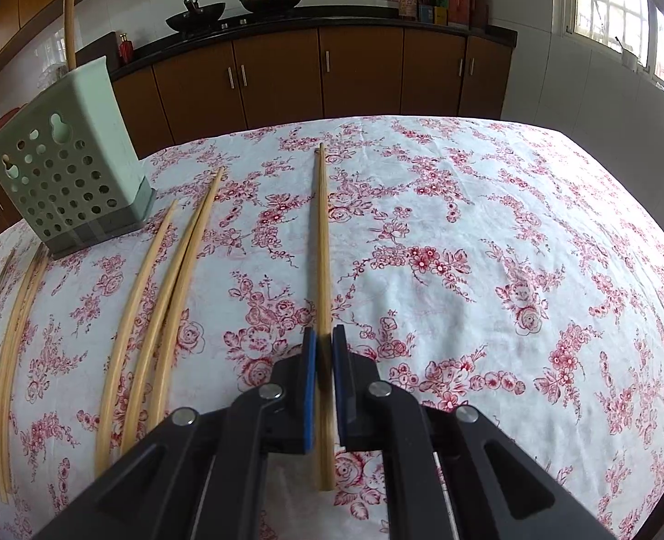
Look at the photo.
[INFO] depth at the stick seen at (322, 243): 16.4 centimetres
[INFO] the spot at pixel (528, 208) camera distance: 19.3 centimetres
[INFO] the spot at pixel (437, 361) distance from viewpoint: 11.9 centimetres
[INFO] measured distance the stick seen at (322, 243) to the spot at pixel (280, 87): 120.7 centimetres
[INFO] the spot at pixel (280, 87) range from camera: 104.5 centimetres
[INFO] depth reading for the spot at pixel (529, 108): 109.8 centimetres
